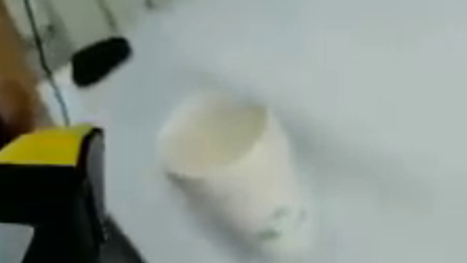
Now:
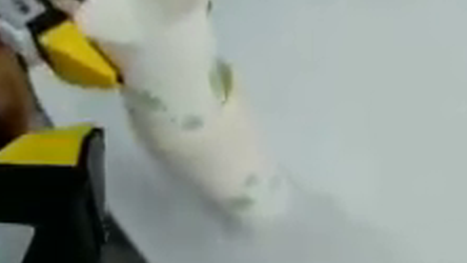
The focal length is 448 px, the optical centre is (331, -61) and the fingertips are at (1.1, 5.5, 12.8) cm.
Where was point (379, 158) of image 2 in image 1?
[392, 182]
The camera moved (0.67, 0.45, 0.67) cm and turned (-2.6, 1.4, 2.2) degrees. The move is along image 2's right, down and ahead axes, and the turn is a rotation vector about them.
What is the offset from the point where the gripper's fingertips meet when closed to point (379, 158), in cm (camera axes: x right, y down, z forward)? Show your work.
In image 1: (392, 182)
Lens distortion: too large to triangulate
Depth by eye ≈ 28.6 cm
Right of the camera ≈ 3.4 cm
Down from the camera ≈ 15.4 cm
From the fingertips = (right, down, depth) - fingertips = (3.4, 15.4, 28.6) - (1.1, 5.5, 12.8) = (2.3, 9.9, 15.8) cm
Would closing now pinch that exact spot? no
